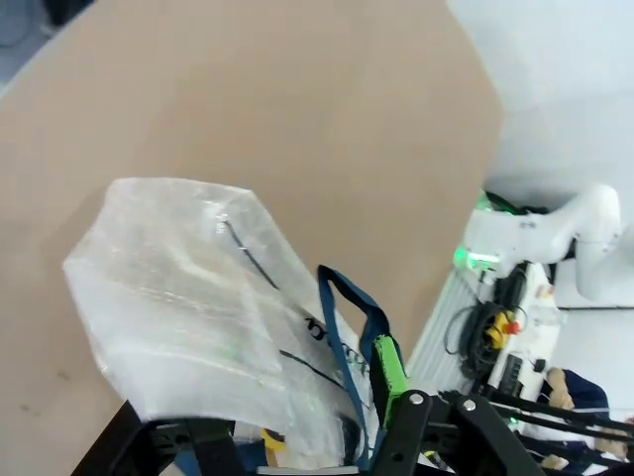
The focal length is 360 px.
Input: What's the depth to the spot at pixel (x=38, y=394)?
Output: 9.3 inches.
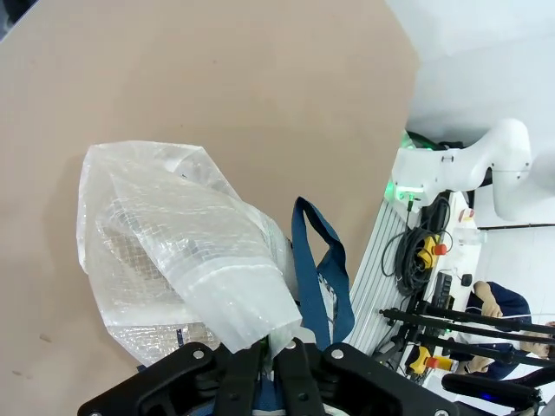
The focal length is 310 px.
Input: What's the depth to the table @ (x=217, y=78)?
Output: 13.3 inches.
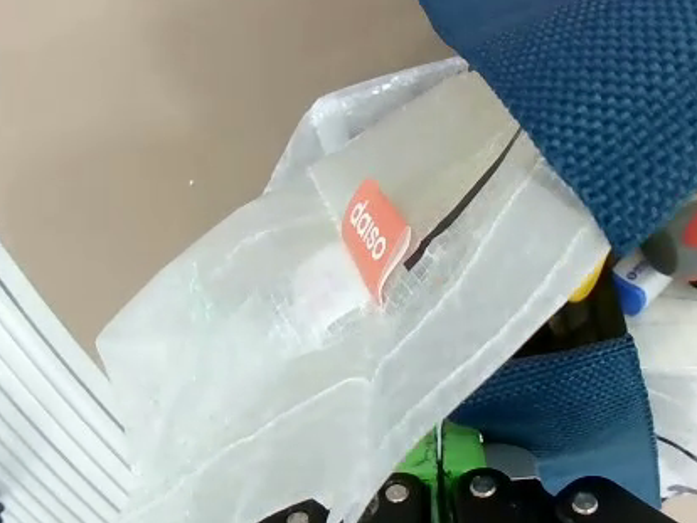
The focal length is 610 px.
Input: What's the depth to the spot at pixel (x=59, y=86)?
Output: 10.4 inches.
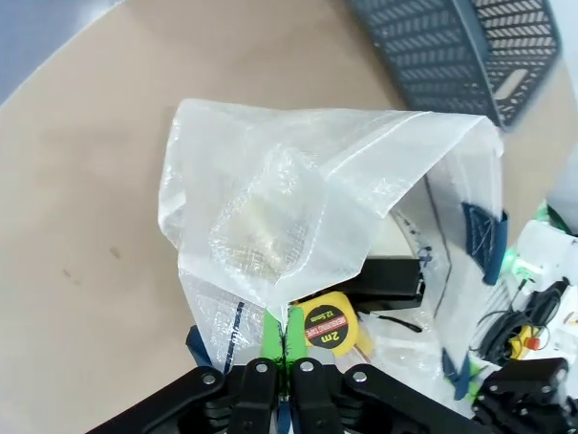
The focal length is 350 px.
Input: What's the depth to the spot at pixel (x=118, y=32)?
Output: 10.4 inches.
